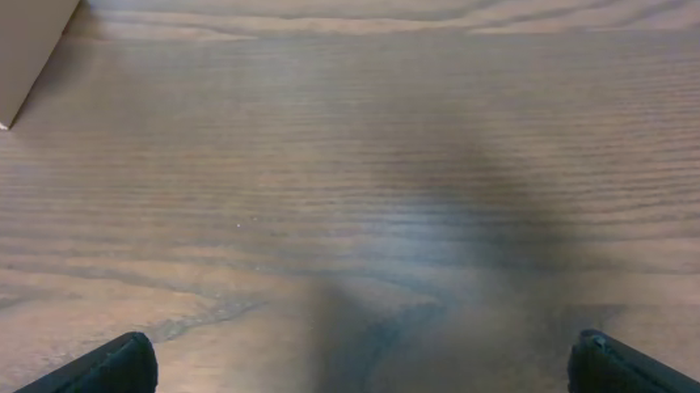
Question: ok so the point at column 264, row 0 and the point at column 544, row 102, which one is further away from the camera in this shot
Answer: The point at column 264, row 0.

Question: ok so the point at column 67, row 122 and the point at column 201, row 354, which one is further away from the camera in this shot
Answer: The point at column 67, row 122.

Question: ok so the point at column 43, row 174 and the point at column 393, row 243, which one is further away from the camera in this shot
Answer: The point at column 43, row 174.

